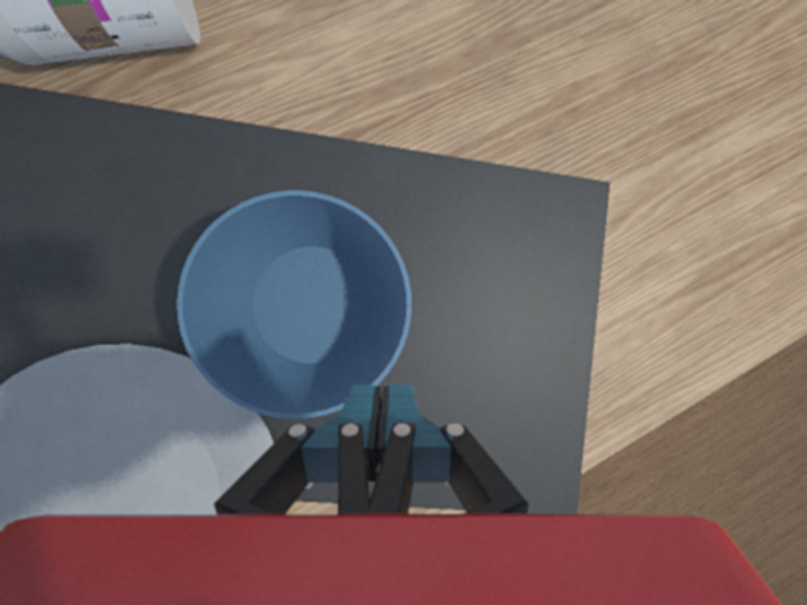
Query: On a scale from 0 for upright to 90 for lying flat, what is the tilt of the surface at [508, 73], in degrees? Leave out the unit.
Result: 90
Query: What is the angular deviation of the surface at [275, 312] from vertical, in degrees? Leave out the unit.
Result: 90
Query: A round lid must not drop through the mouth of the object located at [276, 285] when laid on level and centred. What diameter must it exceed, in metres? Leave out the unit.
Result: 0.136
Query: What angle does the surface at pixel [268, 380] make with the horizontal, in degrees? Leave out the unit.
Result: 74
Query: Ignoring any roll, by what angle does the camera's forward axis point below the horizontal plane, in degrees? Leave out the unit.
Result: 83
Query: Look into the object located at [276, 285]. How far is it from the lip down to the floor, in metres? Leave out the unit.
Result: 0.077
